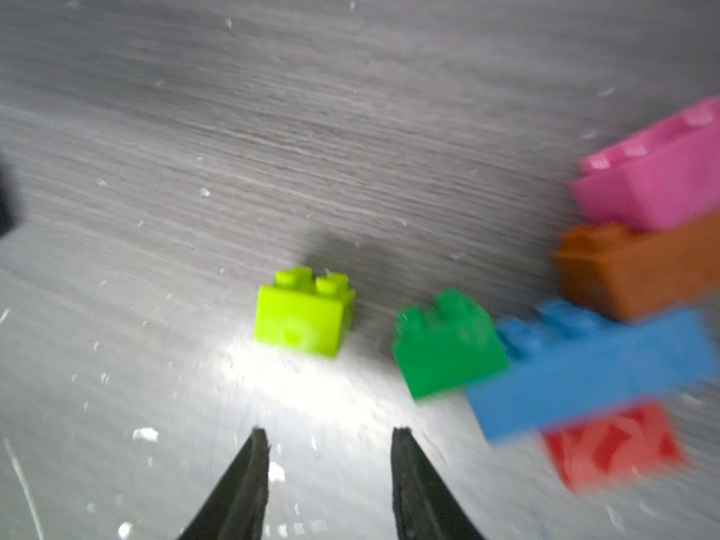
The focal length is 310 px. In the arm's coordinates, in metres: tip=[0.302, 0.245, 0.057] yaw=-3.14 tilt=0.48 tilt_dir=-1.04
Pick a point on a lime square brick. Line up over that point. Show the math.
Lime square brick: pixel (305, 308)
Going straight down, the gripper lands at: (363, 386)
Error right in the image: about -0.014 m
Error up in the image: about 0.037 m
Image right, in the arm's axes = (cos(yaw), sin(yaw)) = (cos(-3.14), sin(-3.14)) = (-1.000, -0.002)
Image up, in the arm's axes = (-sin(yaw), cos(yaw)) = (0.002, -1.000)
Move = error right * image right + error up * image up = -0.014 * (-1.000, -0.002) + 0.037 * (0.002, -1.000) = (0.014, -0.037) m
Target = tip + move = (0.302, 0.245) + (0.014, -0.037) = (0.316, 0.208) m
Distance to move = sqrt(0.014^2 + (-0.037)^2) = 0.040 m
Lined up to begin with (within 0.02 m)? 0.040 >= 0.02, so no
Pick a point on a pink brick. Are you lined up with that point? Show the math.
Pink brick: pixel (671, 173)
Going straight down, the gripper lands at: (363, 386)
Error right in the image: about 0.085 m
Error up in the image: about 0.075 m
Image right, in the arm's axes = (cos(yaw), sin(yaw)) = (cos(-3.14), sin(-3.14)) = (-1.000, -0.002)
Image up, in the arm's axes = (-sin(yaw), cos(yaw)) = (0.002, -1.000)
Move = error right * image right + error up * image up = 0.085 * (-1.000, -0.002) + 0.075 * (0.002, -1.000) = (-0.085, -0.075) m
Target = tip + move = (0.302, 0.245) + (-0.085, -0.075) = (0.217, 0.170) m
Distance to move = sqrt((-0.085)^2 + (-0.075)^2) = 0.113 m
Lined up (within 0.02 m)? 0.113 >= 0.02, so no
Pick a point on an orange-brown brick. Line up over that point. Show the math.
Orange-brown brick: pixel (628, 274)
Going straight down, the gripper lands at: (363, 386)
Error right in the image: about 0.077 m
Error up in the image: about 0.050 m
Image right, in the arm's axes = (cos(yaw), sin(yaw)) = (cos(-3.14), sin(-3.14)) = (-1.000, -0.002)
Image up, in the arm's axes = (-sin(yaw), cos(yaw)) = (0.002, -1.000)
Move = error right * image right + error up * image up = 0.077 * (-1.000, -0.002) + 0.050 * (0.002, -1.000) = (-0.077, -0.050) m
Target = tip + move = (0.302, 0.245) + (-0.077, -0.050) = (0.225, 0.195) m
Distance to move = sqrt((-0.077)^2 + (-0.050)^2) = 0.092 m
Lined up to begin with (within 0.02 m)? 0.092 >= 0.02, so no
